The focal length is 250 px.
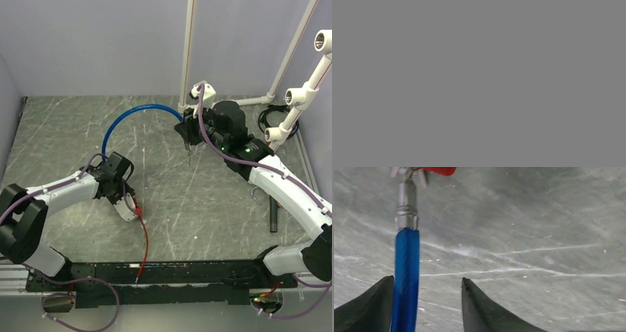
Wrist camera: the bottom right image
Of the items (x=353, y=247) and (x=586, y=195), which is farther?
(x=353, y=247)

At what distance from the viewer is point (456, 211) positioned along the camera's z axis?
0.477 feet

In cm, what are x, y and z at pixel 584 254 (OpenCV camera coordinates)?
(5.7, 0.2, 15.1)

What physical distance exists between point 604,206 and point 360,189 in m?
0.13

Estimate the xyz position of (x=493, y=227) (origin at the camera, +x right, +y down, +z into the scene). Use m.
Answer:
(0.007, -0.013, 0.150)

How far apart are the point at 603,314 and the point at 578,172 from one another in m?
0.14

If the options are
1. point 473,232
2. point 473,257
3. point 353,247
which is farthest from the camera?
point 353,247

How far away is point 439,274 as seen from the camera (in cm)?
22.3

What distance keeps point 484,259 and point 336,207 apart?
0.12 m

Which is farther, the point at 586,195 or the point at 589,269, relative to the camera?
the point at 589,269

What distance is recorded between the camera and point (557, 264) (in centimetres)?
16.6

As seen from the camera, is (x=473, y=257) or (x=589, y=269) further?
(x=473, y=257)

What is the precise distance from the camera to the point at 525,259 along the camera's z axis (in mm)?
170

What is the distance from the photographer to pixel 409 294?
0.12 metres

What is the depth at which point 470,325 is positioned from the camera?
107 mm

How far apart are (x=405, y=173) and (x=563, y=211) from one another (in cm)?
8.0

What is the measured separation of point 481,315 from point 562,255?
0.275 ft

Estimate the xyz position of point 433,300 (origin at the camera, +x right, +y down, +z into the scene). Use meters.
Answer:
(-0.054, 0.058, 0.286)

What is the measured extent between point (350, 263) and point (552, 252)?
0.700ft

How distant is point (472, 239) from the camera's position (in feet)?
0.54

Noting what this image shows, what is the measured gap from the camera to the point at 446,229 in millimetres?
164

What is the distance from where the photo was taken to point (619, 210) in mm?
120

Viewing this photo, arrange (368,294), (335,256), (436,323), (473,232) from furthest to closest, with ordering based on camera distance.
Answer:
(436,323) → (335,256) → (473,232) → (368,294)
